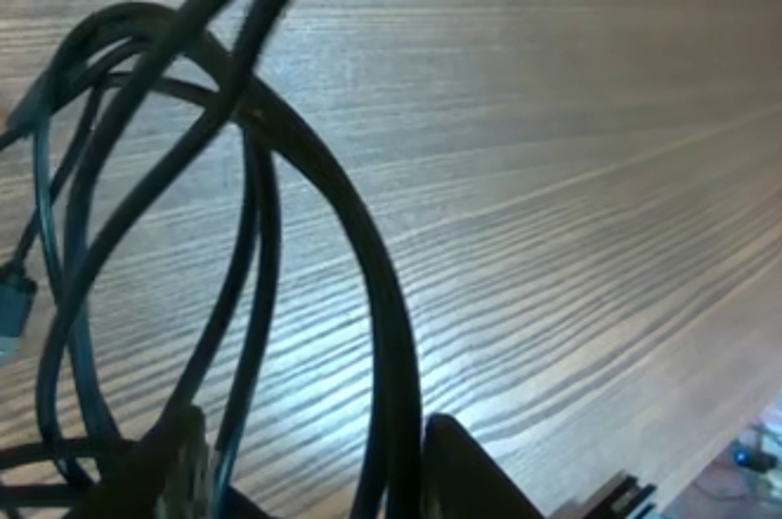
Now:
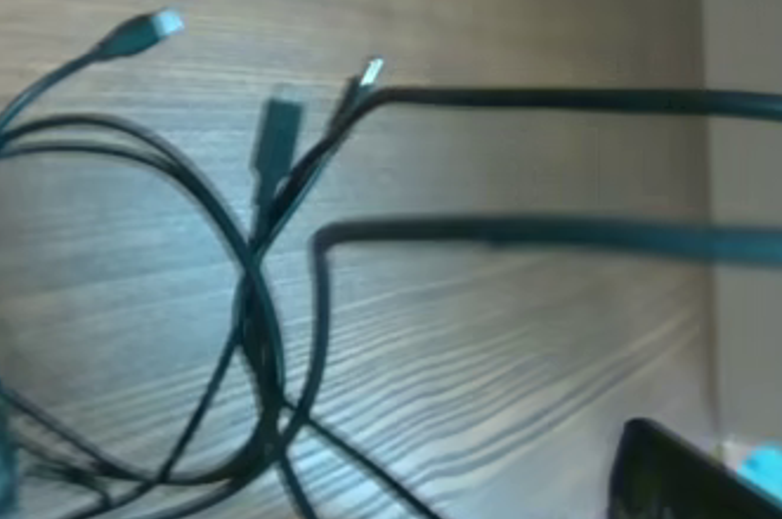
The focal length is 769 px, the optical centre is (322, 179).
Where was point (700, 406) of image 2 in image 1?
out of view
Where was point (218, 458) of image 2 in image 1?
hidden
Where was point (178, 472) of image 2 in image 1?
hidden
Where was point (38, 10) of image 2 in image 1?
out of view
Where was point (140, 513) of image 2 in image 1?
out of view
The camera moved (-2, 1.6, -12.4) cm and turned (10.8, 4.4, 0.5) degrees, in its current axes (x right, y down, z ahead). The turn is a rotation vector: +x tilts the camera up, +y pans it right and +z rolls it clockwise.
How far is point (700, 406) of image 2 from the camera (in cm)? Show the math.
Same point in image 1: out of view, so can't triangulate
Estimated depth ≈ 84.1 cm
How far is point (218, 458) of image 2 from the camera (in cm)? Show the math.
Same point in image 1: hidden, so can't triangulate
Estimated depth ≈ 36.9 cm
